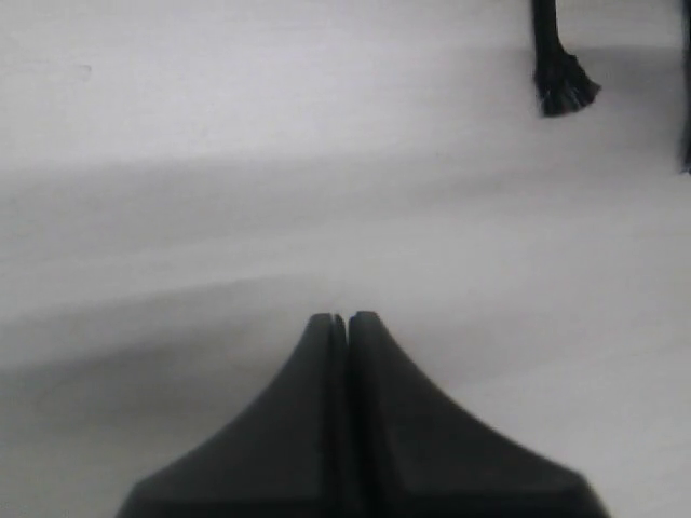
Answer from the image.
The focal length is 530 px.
Please determine how far apart the surface at (336, 40) and the surface at (317, 25) are.
=> 0.8cm
how far is the surface at (22, 282) from the surface at (371, 430) in real life
=> 14.8cm
Please compute the straight-line distance between the surface at (83, 236) and the surface at (541, 447).
=> 20.5cm
Does the surface at (336, 40) appear deeper in the image than the surface at (389, 372)?
=> yes
Ranking the surface at (83, 236) and the surface at (371, 430) by distance from the camera, which comes out farther?
=> the surface at (83, 236)
